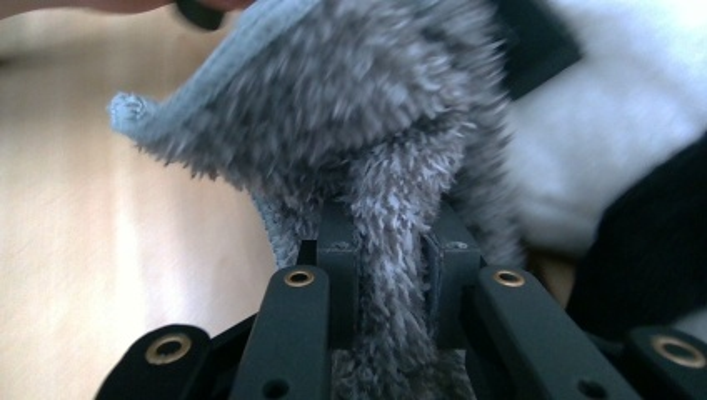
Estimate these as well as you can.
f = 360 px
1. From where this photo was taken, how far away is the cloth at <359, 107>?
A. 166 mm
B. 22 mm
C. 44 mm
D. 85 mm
D. 85 mm
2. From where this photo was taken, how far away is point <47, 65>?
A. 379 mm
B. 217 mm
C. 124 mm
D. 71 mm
B. 217 mm
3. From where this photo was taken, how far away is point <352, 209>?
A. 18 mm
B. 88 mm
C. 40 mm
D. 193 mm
B. 88 mm
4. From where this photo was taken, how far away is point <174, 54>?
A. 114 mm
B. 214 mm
B. 214 mm
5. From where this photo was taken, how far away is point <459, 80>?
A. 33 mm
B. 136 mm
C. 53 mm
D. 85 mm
D. 85 mm
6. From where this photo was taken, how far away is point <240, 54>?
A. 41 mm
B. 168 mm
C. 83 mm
C. 83 mm
